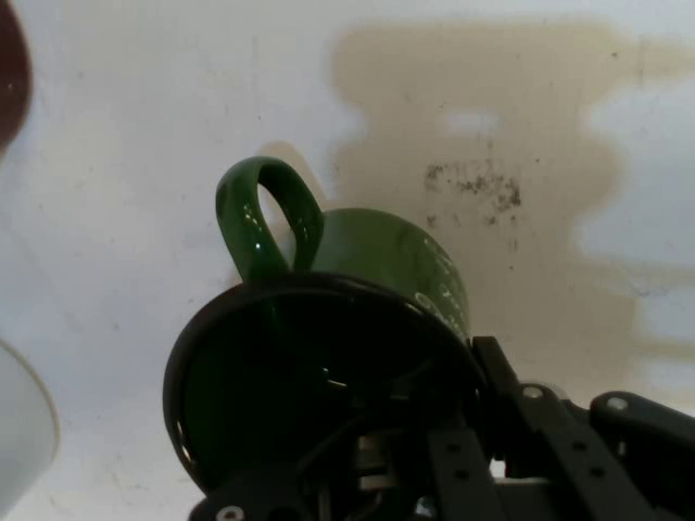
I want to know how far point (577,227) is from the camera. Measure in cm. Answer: 24
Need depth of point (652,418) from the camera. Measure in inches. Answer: 5
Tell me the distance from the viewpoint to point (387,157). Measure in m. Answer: 0.24
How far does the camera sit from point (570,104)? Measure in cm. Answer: 22
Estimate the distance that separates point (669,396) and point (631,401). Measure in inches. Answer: 5
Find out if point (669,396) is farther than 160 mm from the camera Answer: yes
